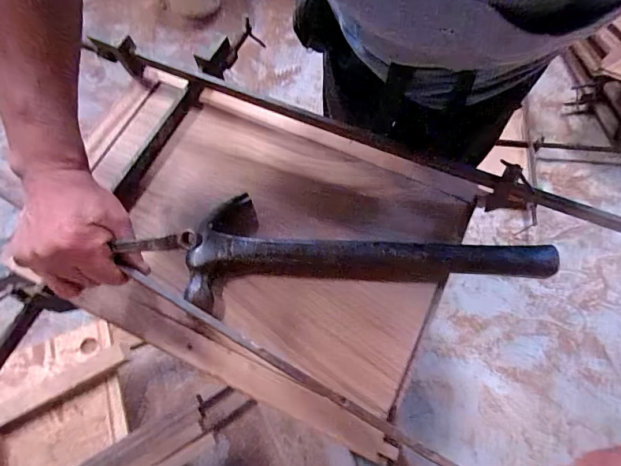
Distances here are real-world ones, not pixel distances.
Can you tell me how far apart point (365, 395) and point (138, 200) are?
1.191 feet

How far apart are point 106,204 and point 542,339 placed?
3.956ft

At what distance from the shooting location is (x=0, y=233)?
1.32 metres

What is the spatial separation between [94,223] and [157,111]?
0.844 feet

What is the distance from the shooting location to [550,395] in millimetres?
1021

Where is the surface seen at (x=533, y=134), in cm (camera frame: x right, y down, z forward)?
(76.0, -33.1, 123.8)

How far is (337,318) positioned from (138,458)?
2.338ft

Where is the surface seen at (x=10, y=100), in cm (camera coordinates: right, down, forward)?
(-25.2, -11.1, 33.5)

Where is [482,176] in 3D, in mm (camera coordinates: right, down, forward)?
(200, -64, 424)

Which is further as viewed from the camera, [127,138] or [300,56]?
[300,56]

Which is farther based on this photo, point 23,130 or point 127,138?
point 127,138

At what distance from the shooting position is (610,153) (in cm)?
125.2

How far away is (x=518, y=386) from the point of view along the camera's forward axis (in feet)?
3.39

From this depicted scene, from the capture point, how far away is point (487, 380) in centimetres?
103.6

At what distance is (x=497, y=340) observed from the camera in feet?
3.55

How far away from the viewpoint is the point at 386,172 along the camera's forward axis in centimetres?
47.8

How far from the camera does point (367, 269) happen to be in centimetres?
44.1

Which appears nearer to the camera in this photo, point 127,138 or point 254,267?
point 254,267

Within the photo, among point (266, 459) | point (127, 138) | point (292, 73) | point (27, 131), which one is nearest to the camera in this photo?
point (27, 131)

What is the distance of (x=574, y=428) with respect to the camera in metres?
0.98

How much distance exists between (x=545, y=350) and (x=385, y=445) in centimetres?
96.0

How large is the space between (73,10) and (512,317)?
47.89 inches

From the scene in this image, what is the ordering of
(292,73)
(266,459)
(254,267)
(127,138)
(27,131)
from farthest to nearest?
(292,73), (266,459), (127,138), (254,267), (27,131)
